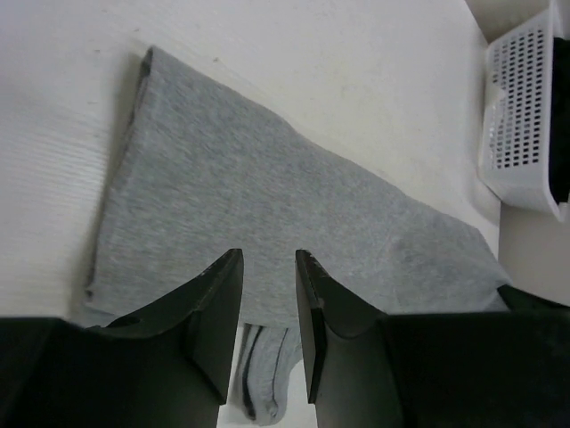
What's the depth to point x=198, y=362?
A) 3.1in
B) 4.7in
A)

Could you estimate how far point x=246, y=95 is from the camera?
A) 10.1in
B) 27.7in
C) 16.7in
A)

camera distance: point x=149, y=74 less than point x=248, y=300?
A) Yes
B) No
A)

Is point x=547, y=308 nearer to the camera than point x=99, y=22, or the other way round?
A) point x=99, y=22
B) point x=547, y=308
A)

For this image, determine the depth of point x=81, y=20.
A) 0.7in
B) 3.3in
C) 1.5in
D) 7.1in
D)

